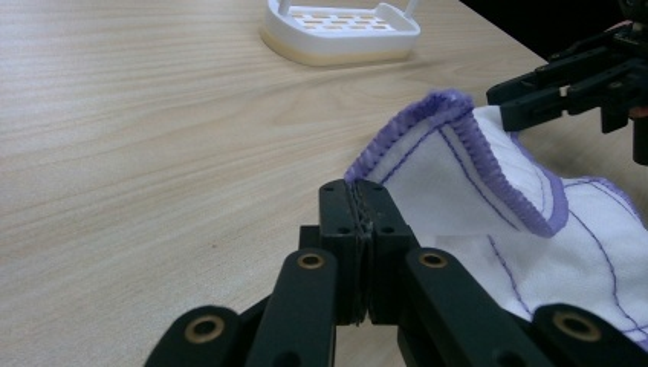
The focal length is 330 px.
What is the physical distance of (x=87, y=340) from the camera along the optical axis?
10.3 centimetres

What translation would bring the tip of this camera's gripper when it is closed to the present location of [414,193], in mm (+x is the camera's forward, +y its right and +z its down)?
(14, 25, -4)

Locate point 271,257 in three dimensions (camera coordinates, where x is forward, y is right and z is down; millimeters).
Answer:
(142, -23, 32)

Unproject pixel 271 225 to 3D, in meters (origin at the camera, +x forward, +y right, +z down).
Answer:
(0.153, -0.024, 0.019)

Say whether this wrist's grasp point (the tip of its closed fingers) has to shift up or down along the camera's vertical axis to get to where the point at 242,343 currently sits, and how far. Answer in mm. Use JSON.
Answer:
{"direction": "down", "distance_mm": 20}

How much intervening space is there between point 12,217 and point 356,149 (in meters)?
0.165

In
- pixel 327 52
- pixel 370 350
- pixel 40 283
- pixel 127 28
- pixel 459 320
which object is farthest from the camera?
pixel 327 52

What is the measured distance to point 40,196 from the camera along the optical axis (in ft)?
0.412

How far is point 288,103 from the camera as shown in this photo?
21.8 cm

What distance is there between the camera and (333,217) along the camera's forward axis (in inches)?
3.37

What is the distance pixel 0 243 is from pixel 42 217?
13mm

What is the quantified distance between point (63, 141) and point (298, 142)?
112 millimetres

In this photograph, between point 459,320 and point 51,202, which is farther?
point 51,202

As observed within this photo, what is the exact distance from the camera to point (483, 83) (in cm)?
36.0

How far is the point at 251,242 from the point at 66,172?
3.19 inches

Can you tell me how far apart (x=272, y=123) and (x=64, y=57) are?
115mm

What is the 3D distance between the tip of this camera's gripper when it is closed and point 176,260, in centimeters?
7.2

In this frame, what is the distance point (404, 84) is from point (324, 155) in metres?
0.138

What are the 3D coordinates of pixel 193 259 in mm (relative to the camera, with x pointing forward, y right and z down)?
(131, -52, 30)

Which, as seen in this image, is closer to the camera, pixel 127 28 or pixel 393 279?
pixel 393 279

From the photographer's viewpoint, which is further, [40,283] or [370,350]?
[370,350]

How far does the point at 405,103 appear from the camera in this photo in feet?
0.892

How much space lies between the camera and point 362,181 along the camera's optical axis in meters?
0.117

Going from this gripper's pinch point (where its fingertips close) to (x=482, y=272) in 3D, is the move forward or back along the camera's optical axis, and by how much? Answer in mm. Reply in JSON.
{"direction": "forward", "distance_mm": 49}

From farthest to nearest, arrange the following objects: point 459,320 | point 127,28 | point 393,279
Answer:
point 127,28 > point 393,279 > point 459,320

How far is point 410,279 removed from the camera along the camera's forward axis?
0.216ft

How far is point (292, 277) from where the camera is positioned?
0.213 ft
